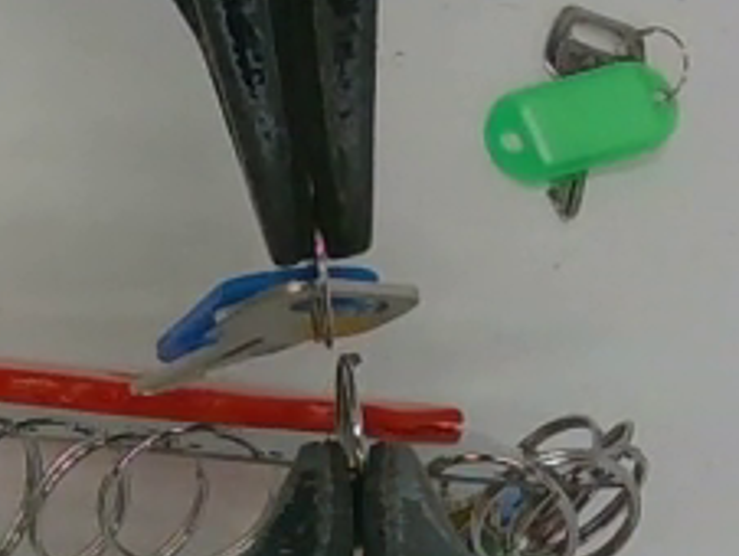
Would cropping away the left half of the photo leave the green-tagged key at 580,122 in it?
yes
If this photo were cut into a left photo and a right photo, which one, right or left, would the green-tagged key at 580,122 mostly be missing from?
left
